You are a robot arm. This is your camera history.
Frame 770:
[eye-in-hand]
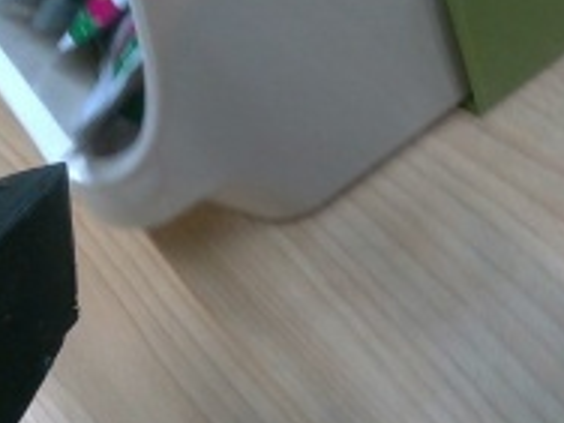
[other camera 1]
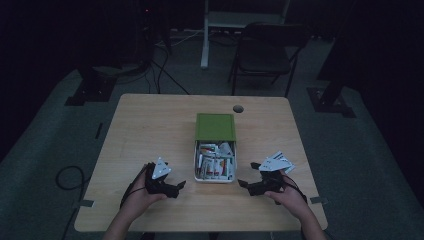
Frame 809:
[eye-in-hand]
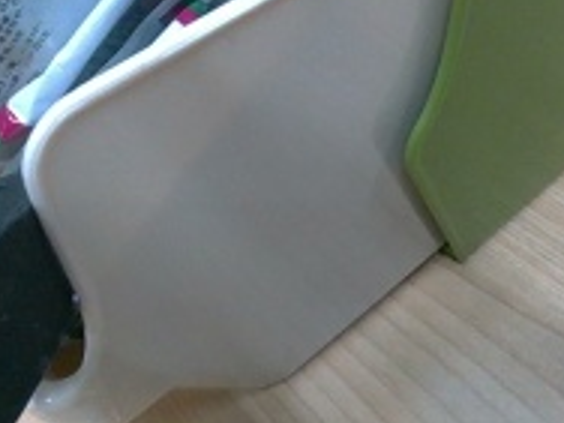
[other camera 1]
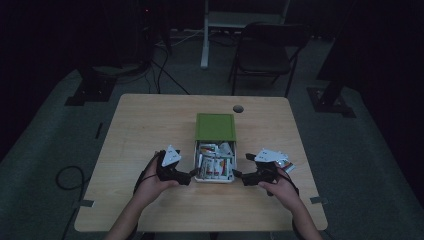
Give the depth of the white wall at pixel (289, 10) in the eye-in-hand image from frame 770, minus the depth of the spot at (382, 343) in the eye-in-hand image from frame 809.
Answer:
-2.3 inches
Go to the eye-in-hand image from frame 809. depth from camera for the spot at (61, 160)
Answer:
approx. 2.9 inches
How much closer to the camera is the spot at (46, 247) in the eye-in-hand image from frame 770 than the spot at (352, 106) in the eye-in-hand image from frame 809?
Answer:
1.3 inches
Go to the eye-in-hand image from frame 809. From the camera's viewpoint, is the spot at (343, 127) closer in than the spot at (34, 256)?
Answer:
no
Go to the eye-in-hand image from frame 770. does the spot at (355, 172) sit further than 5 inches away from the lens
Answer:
yes
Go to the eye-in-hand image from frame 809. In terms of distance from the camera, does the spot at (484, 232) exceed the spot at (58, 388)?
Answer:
yes
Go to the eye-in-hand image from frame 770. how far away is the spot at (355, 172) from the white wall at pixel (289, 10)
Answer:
approx. 2.7 inches
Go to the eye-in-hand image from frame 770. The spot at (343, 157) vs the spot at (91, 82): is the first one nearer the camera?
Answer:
no
